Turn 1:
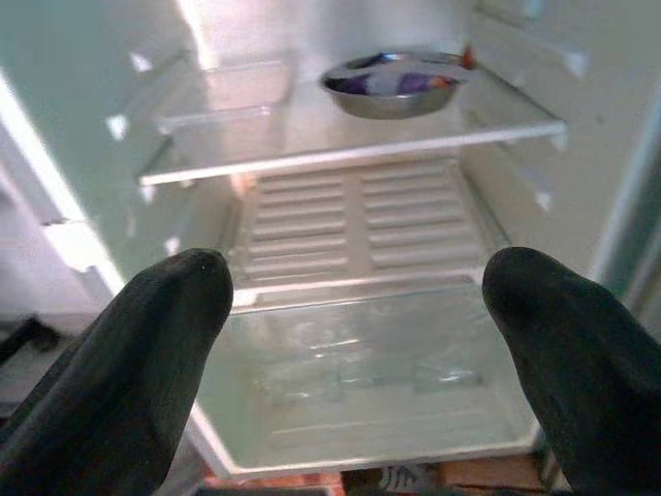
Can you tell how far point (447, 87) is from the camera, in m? 0.386
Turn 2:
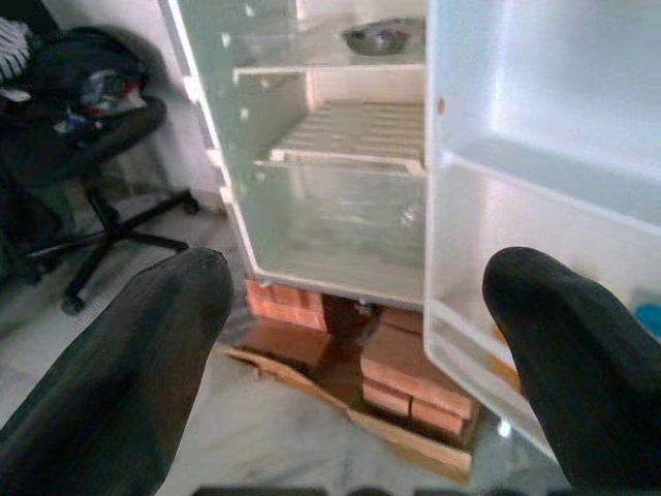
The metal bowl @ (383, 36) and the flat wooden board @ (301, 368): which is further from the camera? flat wooden board
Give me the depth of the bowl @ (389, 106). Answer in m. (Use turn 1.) 0.397
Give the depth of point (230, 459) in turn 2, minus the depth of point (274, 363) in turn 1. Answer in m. 0.256
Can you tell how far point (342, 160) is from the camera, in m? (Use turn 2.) 0.771
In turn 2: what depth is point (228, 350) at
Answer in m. 1.011
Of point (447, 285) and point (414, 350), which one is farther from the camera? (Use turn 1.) point (414, 350)
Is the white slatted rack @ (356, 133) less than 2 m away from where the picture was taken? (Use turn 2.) Yes
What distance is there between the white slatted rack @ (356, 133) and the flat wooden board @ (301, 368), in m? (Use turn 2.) 0.526
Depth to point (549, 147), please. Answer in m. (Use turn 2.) 0.410
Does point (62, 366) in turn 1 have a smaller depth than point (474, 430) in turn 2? Yes
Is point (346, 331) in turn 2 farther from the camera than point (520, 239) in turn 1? Yes
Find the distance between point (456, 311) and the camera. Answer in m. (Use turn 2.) 0.564
